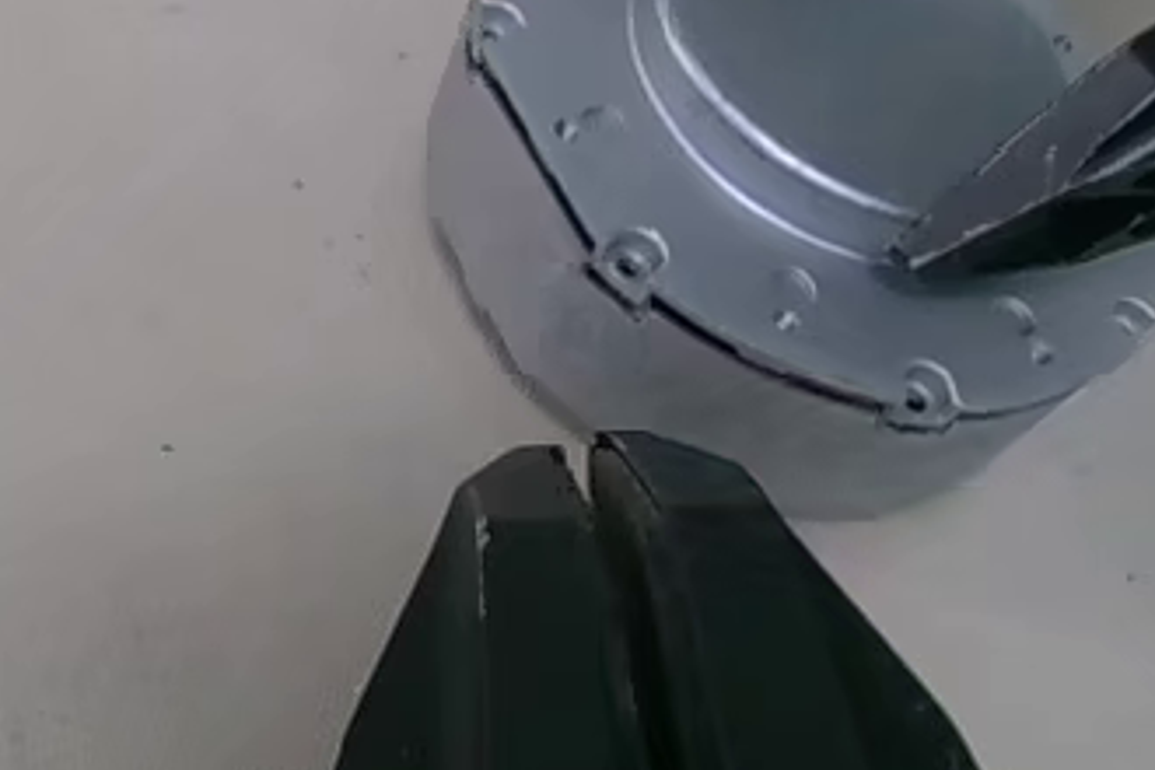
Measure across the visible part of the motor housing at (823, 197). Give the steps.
Physical span ≈ 8.5 cm
Opposite edges: (455, 52), (1151, 328)
Span in pixels = √((1151 − 455)² + (328 − 52)²) = 749 px
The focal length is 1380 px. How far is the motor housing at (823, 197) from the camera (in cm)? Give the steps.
Distance from the camera = focal length × physical span ÷ span in pixels = 1380 × 8.5 ÷ 749 = 15.7 cm
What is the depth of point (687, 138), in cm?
15.4
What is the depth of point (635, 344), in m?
0.148
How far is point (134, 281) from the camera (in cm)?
16.9
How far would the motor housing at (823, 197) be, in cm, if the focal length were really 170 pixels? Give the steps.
Distance from the camera = focal length × physical span ÷ span in pixels = 170 × 8.5 ÷ 749 = 1.9 cm
